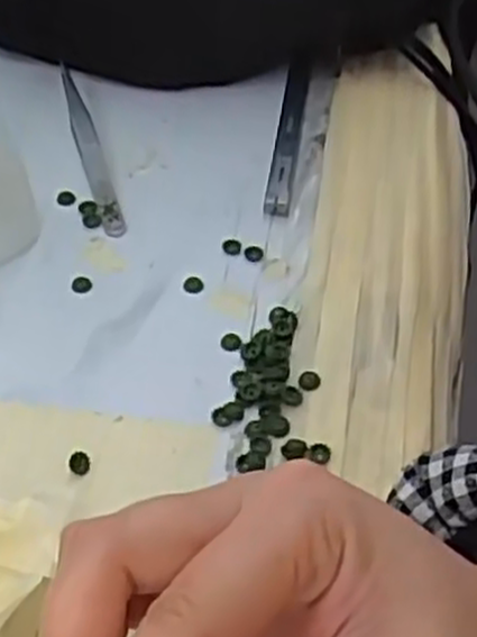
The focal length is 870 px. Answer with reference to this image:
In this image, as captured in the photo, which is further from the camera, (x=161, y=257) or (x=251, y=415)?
(x=161, y=257)

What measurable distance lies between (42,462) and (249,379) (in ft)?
0.27

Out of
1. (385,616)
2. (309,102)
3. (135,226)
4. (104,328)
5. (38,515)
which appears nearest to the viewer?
(385,616)

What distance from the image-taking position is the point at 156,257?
1.269 ft

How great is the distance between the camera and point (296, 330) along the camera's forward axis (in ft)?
1.15

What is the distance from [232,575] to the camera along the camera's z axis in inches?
6.74

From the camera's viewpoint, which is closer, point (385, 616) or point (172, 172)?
point (385, 616)

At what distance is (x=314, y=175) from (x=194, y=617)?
0.29m

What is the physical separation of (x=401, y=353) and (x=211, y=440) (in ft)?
0.28

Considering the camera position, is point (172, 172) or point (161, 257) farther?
point (172, 172)

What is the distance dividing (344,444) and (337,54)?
0.25m

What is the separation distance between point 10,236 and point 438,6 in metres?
0.27

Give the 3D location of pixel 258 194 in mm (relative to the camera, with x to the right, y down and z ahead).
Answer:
(9, -55, 413)

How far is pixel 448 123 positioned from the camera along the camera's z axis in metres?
0.46

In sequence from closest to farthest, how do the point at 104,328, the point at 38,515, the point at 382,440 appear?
the point at 38,515 → the point at 382,440 → the point at 104,328

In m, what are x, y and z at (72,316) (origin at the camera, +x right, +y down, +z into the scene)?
(-0.068, 0.000, 0.363)

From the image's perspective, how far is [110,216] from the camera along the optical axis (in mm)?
400

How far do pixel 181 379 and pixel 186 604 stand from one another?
17.5 cm

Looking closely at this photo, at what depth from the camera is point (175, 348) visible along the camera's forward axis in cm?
35.1

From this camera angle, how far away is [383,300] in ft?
1.18

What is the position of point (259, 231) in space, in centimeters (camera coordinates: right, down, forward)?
(0.9, -3.7, 39.8)

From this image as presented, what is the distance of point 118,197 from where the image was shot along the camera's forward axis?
1.345 feet

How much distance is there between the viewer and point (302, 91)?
470 millimetres
